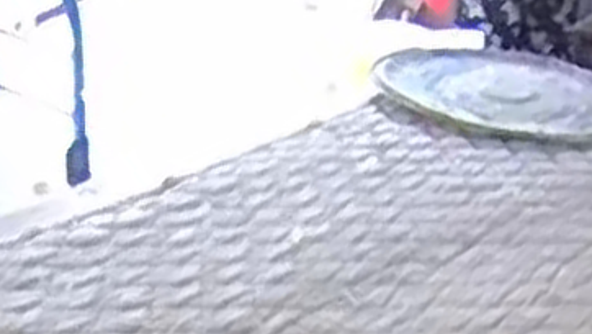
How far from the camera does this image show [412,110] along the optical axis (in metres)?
1.453

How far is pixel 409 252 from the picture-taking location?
3.782 feet

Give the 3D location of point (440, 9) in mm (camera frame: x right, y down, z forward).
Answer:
(324, -354, 2711)

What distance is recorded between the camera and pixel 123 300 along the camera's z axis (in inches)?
40.13

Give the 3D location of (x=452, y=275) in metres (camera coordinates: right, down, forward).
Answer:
(0.144, 0.100, 1.119)

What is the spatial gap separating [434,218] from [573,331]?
0.665ft

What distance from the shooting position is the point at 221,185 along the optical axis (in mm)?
1242

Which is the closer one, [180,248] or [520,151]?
[180,248]

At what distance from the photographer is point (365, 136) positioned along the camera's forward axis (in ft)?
4.482

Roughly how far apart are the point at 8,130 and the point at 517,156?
60.32 inches

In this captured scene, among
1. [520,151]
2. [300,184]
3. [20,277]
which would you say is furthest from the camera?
[520,151]

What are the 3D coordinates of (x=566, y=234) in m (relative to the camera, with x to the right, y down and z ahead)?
(0.269, 0.068, 1.205)

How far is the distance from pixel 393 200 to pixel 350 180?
0.178 ft

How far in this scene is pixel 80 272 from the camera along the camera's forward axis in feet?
3.450

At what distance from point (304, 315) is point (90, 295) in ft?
0.585

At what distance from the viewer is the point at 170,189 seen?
3.978 feet

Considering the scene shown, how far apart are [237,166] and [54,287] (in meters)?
0.323

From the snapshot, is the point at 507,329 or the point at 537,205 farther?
the point at 537,205

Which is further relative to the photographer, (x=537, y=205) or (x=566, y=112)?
(x=566, y=112)

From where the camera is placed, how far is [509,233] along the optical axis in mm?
1207

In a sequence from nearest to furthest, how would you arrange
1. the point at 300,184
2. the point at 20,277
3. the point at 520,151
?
the point at 20,277, the point at 300,184, the point at 520,151

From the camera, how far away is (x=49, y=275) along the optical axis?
1.045m

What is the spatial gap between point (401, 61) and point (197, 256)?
530mm
